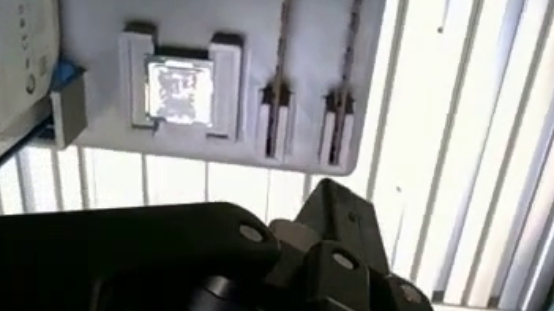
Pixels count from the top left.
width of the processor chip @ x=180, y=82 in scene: 3.7 centimeters
